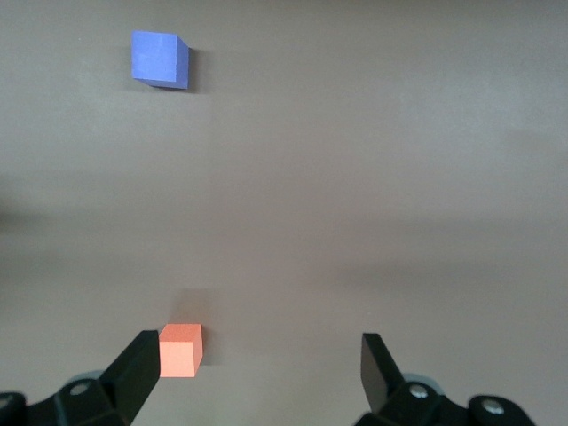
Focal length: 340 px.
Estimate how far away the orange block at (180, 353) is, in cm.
54.3
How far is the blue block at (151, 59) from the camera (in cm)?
46.8
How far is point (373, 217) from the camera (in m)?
0.565
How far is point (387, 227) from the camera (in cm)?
56.9
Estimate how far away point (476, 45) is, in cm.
51.7
